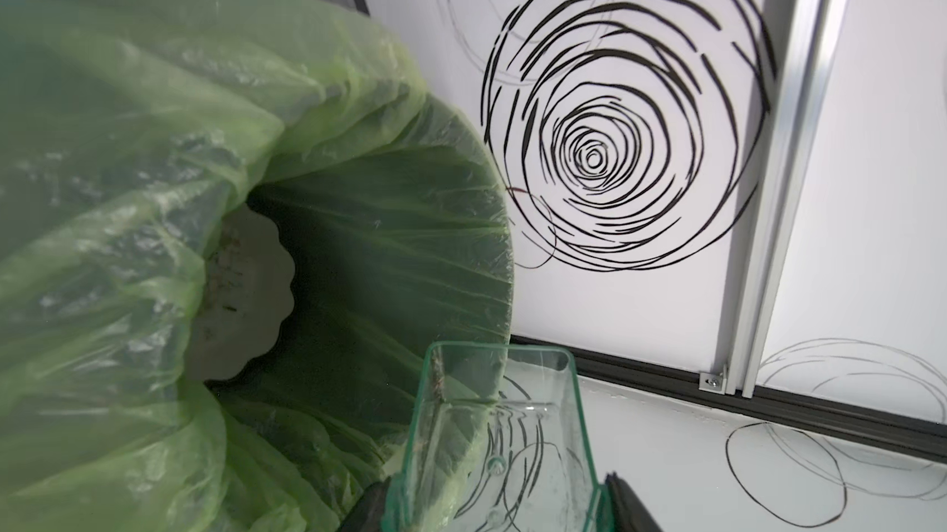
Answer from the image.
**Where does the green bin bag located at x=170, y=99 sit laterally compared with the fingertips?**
8.5 cm left

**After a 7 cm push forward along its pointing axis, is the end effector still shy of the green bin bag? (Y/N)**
N

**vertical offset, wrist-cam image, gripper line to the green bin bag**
8.5 cm up

